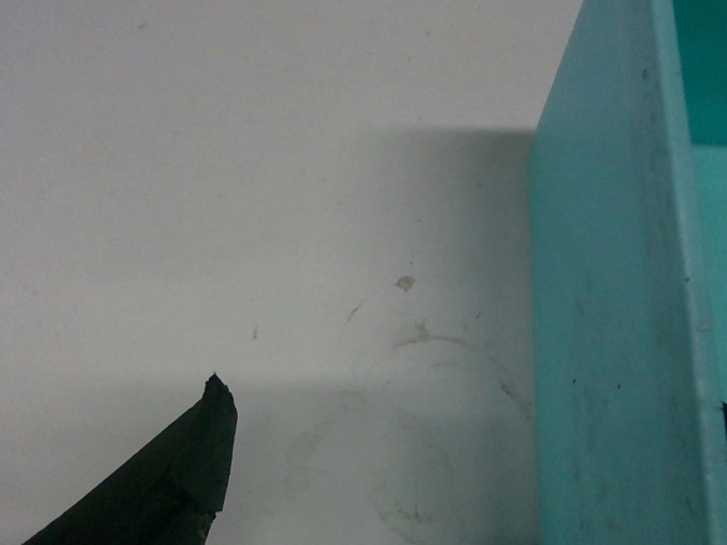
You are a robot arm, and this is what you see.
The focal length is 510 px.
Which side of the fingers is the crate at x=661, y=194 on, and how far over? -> Something like 2.6 cm right.
